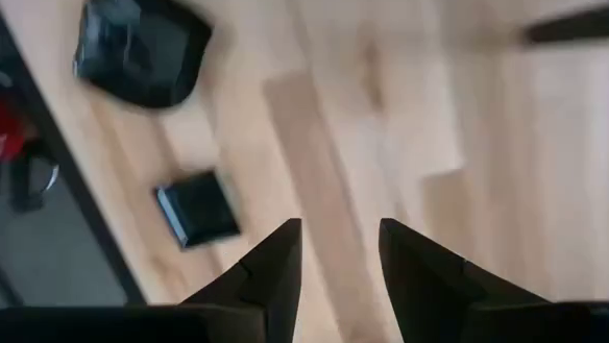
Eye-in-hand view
Query: what is distance of point (29,45) to the camera
Options: 273 millimetres | 470 millimetres
Result: 273 millimetres
Query: Pick the nearer of point (289,246) and point (355,263).
Options: point (355,263) | point (289,246)
Result: point (289,246)
Query: Is point (104,186) farther from the camera than point (533,100)?
Options: No | Yes
Result: Yes
